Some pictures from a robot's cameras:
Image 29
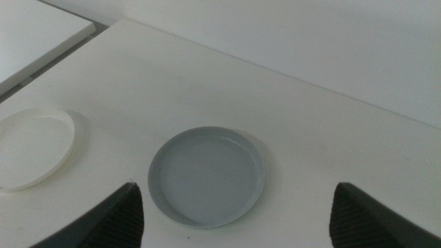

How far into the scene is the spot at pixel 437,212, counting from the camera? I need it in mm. 468 mm
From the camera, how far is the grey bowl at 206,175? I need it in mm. 515 mm
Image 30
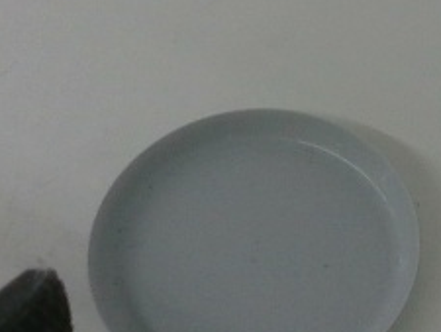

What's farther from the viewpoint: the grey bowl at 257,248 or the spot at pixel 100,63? the spot at pixel 100,63
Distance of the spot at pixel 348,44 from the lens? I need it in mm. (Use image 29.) 537 mm
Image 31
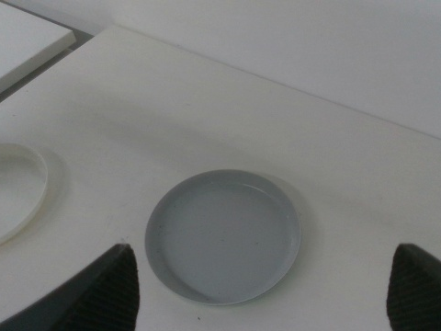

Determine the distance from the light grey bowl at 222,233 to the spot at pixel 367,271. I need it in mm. 177 mm
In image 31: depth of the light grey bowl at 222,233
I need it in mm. 517 mm
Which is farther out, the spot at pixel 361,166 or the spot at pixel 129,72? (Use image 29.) the spot at pixel 129,72
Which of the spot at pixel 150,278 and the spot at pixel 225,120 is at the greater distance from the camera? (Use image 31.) the spot at pixel 225,120
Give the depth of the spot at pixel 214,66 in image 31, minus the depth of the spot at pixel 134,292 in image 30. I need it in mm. 213 mm
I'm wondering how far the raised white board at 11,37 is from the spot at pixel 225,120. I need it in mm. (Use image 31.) 507 mm
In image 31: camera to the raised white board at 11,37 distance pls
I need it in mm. 853 mm
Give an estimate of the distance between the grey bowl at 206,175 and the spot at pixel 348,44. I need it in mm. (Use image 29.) 330 mm
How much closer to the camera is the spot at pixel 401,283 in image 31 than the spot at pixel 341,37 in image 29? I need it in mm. 427 mm
